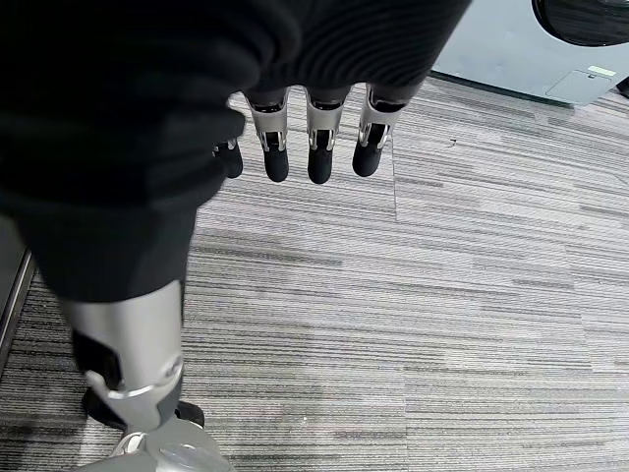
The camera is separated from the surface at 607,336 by 0.687 meters.
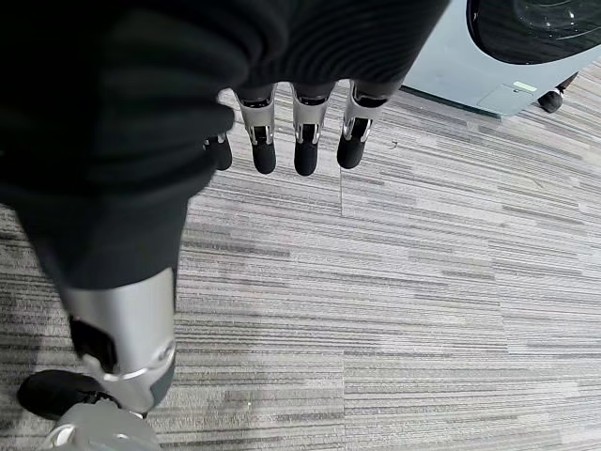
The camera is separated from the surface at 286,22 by 0.059 meters.
